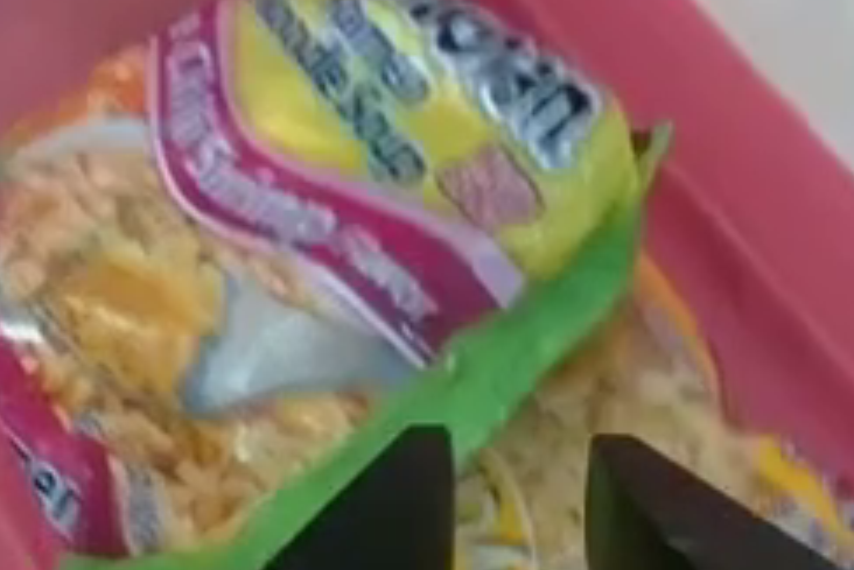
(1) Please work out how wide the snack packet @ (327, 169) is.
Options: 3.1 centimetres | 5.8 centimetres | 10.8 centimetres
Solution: 10.8 centimetres
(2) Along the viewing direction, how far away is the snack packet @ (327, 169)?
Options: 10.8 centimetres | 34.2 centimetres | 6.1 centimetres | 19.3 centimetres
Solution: 19.3 centimetres
